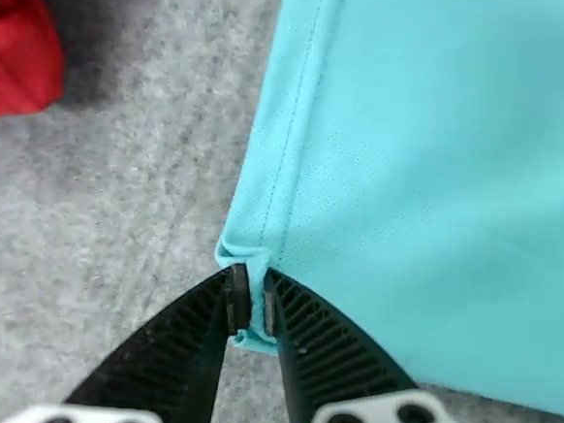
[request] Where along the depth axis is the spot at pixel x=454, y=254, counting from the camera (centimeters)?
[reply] Roughly 15.3 centimeters.
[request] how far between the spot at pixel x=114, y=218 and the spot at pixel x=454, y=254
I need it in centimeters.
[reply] They're about 12.0 centimeters apart.
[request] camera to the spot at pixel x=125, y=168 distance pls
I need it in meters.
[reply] Approximately 0.155 meters.
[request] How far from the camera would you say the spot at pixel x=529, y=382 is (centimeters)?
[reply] I'd estimate 15.5 centimeters.
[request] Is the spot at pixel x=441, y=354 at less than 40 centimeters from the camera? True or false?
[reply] True.
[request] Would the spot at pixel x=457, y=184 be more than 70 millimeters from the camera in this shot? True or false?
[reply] True.
